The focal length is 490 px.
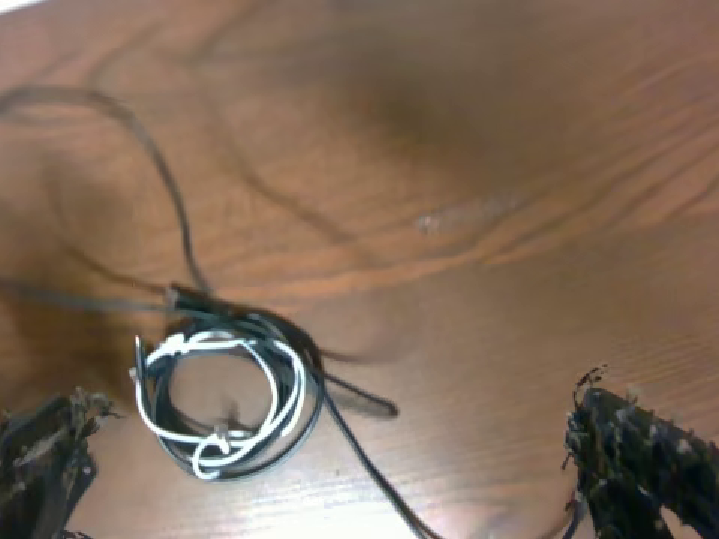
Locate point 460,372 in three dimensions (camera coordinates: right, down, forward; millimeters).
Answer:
(76, 78, 379)

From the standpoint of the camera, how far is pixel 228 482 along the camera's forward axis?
1.225 feet

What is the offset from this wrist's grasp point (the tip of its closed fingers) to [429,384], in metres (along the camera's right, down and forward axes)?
(0.061, 0.053, 0.284)

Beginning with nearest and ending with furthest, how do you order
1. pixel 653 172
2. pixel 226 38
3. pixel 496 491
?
pixel 496 491
pixel 653 172
pixel 226 38

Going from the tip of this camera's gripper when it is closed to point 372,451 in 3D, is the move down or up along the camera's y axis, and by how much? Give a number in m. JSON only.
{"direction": "down", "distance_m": 0.105}

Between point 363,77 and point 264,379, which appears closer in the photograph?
point 264,379

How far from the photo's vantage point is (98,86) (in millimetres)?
423

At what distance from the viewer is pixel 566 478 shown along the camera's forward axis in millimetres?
366

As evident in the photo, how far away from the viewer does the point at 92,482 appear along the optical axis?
0.377 m

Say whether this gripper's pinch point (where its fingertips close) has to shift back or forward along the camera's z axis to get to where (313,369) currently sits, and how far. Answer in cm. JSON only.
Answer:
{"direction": "forward", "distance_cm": 28.7}

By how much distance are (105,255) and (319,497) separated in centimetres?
26.7

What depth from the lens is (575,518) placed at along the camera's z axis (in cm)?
36.2

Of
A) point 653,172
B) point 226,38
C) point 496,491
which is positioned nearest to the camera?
point 496,491

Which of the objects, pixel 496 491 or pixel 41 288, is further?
pixel 41 288

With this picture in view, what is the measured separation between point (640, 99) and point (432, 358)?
0.264m

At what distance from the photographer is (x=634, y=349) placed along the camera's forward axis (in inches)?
14.82

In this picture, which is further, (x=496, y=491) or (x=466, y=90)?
(x=466, y=90)

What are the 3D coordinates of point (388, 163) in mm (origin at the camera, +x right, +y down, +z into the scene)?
(23, -87, 403)

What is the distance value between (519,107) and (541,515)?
0.314 meters

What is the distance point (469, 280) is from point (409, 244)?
0.178ft

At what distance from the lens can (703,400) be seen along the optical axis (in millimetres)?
370

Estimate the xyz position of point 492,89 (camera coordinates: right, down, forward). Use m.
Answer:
(0.108, -0.148, 0.408)

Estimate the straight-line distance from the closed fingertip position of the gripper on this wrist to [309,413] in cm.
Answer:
29.7

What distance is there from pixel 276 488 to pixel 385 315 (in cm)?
15.9

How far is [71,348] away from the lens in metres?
0.392

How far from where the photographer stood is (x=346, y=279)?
39.1 cm

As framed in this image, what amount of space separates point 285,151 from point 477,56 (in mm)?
179
